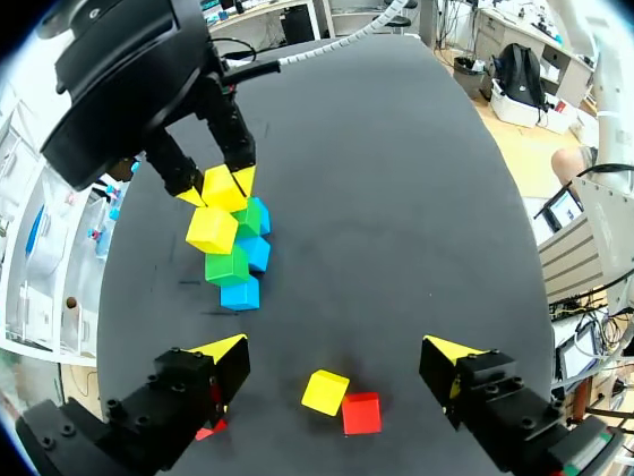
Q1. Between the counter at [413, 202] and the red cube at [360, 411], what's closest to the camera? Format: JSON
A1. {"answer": "red cube"}

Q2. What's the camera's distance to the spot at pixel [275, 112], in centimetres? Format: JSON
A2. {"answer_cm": 36.0}

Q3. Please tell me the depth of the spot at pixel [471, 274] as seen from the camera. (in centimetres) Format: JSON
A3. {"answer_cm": 20.0}

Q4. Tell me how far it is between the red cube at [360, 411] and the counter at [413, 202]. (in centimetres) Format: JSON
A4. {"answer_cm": 21.3}

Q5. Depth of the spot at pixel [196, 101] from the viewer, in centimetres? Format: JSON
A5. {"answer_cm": 10.6}

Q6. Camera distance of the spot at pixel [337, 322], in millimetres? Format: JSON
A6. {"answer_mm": 211}

